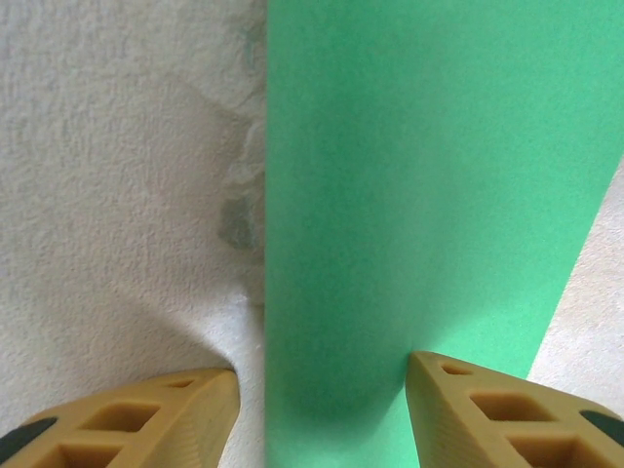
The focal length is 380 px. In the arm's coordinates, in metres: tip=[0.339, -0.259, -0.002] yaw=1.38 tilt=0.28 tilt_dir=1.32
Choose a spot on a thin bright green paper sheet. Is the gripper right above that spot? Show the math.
Thin bright green paper sheet: pixel (445, 146)
Spot straight below the gripper: (311, 370)
Offset right in the image ≈ 0.026 m
Offset up in the image ≈ 0.055 m
Image right, in the arm's axes = (cos(yaw), sin(yaw)) = (cos(1.38), sin(1.38)) = (0.190, 0.982)
Image up, in the arm's axes = (-sin(yaw), cos(yaw)) = (-0.982, 0.190)
Move = offset right × image right + offset up × image up = 0.026 × (0.190, 0.982) + 0.055 × (-0.982, 0.190) = (-0.049, 0.036) m
New position = tip + move = (0.339, -0.259) + (-0.049, 0.036) = (0.290, -0.223) m
Length of the move = √((-0.049)² + 0.036²) = 0.061 m
Lined up (within 0.02 m)? 0.061 ≥ 0.02, so no
